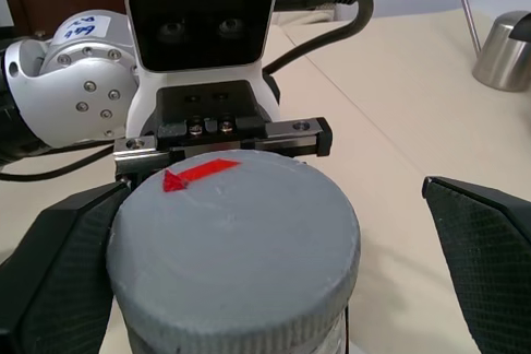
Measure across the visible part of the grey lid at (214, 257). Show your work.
Actual size ≈ 4.5 cm
Endpoints: (107, 257), (358, 257)
Apparent size = 358 − 107 = 251 px
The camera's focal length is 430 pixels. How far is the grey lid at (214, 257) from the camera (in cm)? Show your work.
Distance = focal length × actual size / apparent size = 430 × 4.5 / 251 = 7.7 cm
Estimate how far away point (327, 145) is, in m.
0.150
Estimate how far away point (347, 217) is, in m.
0.082
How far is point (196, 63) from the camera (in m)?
0.146
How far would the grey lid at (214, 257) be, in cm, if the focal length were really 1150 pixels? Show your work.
Distance = focal length × actual size / apparent size = 1150 × 4.5 / 251 = 20.6 cm
